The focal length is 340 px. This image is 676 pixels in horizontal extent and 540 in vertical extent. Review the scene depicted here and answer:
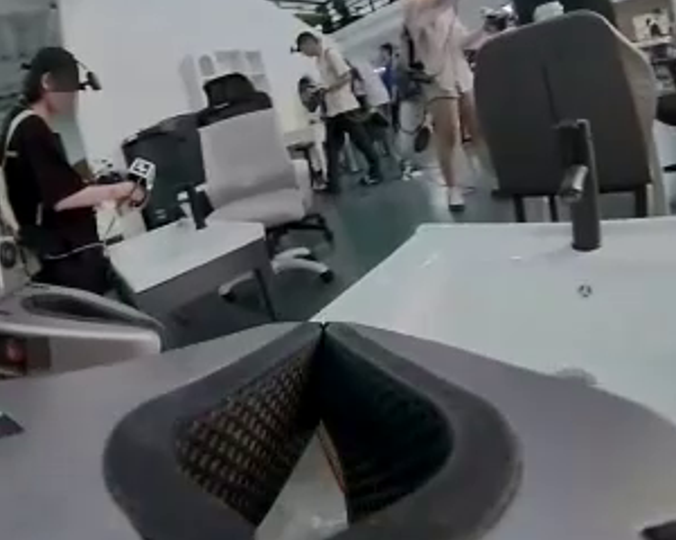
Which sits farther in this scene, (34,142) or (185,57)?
(185,57)

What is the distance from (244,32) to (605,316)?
4.598 metres

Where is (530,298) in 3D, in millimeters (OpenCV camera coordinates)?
(243, 47, 419)

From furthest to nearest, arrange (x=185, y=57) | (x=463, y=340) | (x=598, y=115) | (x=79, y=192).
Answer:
(x=185, y=57) > (x=79, y=192) > (x=598, y=115) > (x=463, y=340)

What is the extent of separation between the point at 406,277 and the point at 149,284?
2.093 ft

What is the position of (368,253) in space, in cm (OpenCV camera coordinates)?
(16.7, -8.9, 189.5)

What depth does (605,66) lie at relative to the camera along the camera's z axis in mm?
505

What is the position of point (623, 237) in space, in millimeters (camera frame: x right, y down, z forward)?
(403, -18, 413)

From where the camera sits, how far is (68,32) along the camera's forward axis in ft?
5.935

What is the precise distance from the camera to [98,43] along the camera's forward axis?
2.161 meters

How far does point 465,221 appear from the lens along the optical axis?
1.902 m

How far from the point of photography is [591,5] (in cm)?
83.4

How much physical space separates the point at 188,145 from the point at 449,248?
2064 millimetres

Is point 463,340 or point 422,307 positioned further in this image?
point 422,307

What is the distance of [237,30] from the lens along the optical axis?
3.402 metres

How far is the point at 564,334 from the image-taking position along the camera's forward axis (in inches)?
13.91

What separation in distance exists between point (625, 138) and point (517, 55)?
30.5 cm

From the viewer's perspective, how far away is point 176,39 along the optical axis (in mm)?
2835

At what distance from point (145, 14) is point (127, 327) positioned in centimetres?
390.7

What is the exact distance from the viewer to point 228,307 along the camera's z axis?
1440mm

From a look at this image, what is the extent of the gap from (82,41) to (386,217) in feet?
9.706

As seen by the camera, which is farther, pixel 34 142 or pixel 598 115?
pixel 34 142

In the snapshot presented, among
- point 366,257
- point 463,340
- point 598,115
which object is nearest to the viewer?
point 463,340
